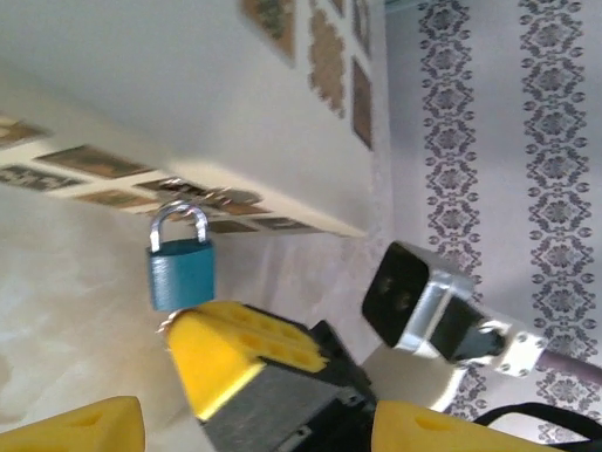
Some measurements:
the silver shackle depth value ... 16.5 centimeters
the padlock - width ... 2.4 centimeters
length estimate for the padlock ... 4.0 centimeters
